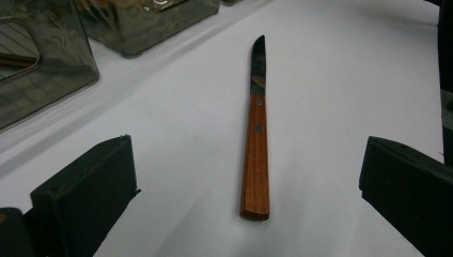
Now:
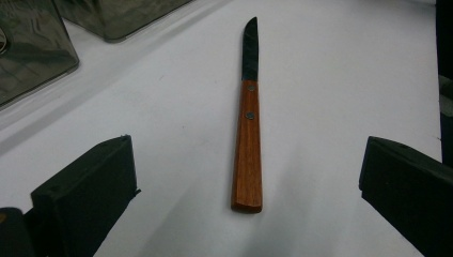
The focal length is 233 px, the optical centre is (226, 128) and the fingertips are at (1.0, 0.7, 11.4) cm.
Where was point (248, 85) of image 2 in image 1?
[256, 99]
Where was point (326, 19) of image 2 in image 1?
[330, 38]
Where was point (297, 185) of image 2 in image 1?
[302, 195]
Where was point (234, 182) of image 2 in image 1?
[243, 191]
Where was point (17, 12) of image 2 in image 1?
[49, 31]
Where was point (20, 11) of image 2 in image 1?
[52, 30]
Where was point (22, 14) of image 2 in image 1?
[54, 33]
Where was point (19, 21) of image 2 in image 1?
[51, 40]
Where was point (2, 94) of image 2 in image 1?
[30, 105]
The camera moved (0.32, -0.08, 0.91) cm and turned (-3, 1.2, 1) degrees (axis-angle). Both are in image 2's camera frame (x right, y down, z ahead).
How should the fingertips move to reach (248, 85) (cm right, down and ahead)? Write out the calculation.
Match in image 1: (256, 99)
Lens distortion: small
Without the rotation = (256, 99) rotated by (3, -1.2, -1) degrees = (251, 86)
Parallax in x = 251 − 248 = 3 px, too small to triangulate
Depth ≈ 17.4 cm
Right of the camera = (x − centre x) × depth / focal length = (248 − 226) × 17.4 / 233 = 1.6 cm
Down from the camera = (y − centre y) × depth / focal length = (85 − 128) × 17.4 / 233 = -3.2 cm
Offset = (right, down, depth) − fingertips = (1.6, -3.2, 17.4) − (1.0, 0.7, 11.4) = (0.6, -3.9, 6.0) cm
Between the fingers? no
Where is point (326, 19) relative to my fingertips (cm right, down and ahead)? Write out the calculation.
Match in image 1: (330, 38)
Lens distortion: small
Without the rotation = (330, 38) rotated by (3, -1.2, -1) degrees = (325, 23)
Parallax in y = 23 − 19 = 4 px, too small to triangulate
Depth ≈ 27.9 cm
Right of the camera = (x − centre x) × depth / focal length = (326 − 226) × 27.9 / 233 = 12.0 cm
Down from the camera = (y − centre y) × depth / focal length = (19 − 128) × 27.9 / 233 = -13.1 cm
Offset = (right, down, depth) − fingertips = (12.0, -13.1, 27.9) − (1.0, 0.7, 11.4) = (11.0, -13.8, 16.5) cm
Between the fingers? no
